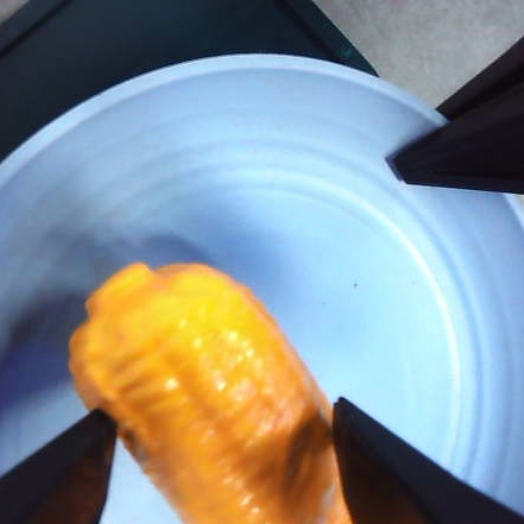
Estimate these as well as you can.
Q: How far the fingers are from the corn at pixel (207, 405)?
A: around 0.013 meters
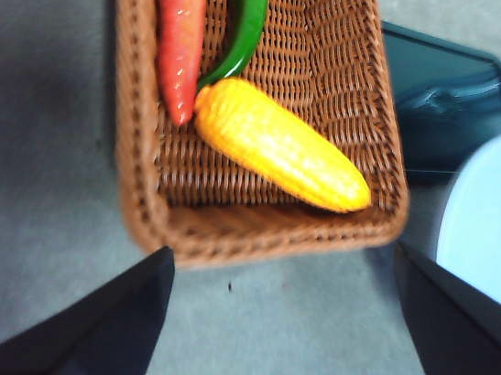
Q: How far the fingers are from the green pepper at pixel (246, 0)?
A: around 0.223 meters
